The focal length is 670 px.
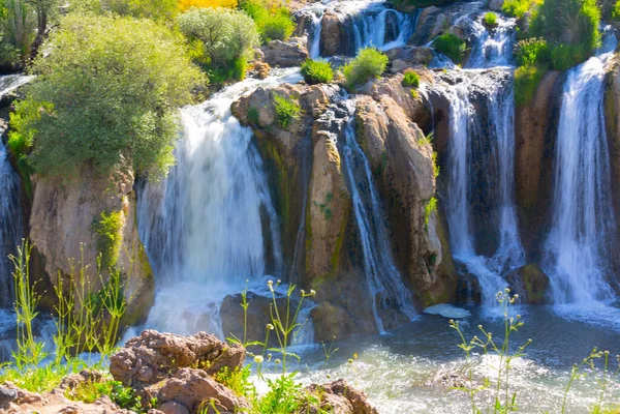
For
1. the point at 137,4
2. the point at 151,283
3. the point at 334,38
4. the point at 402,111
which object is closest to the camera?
the point at 151,283

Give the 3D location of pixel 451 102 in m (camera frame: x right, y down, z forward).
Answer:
(3.67, -2.70, 17.50)

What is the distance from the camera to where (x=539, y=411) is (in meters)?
9.67

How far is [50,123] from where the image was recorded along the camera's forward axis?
45.7ft

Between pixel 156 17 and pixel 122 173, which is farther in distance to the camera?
pixel 156 17

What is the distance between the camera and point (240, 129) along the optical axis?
16000 mm

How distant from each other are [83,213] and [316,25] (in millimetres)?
15840

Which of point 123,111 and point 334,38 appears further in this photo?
point 334,38

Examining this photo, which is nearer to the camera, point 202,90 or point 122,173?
point 122,173

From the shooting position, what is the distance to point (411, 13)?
26.5 metres

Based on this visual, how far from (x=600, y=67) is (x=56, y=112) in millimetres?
13453

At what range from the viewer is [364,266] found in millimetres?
14273

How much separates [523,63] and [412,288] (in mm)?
7898

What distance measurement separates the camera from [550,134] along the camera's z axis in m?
17.2

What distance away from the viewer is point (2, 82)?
19.6m

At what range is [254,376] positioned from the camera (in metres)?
10.7

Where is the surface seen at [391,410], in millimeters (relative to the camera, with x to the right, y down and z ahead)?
(1175, 2942, 9734)

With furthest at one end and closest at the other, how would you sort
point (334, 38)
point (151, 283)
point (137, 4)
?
point (334, 38)
point (137, 4)
point (151, 283)

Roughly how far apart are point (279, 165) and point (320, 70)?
379 centimetres

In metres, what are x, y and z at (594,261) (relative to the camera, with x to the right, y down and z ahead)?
(6.80, 1.30, 16.05)

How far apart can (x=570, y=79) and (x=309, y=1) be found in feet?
51.8

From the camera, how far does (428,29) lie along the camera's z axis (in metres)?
24.4

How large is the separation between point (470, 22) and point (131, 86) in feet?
43.9
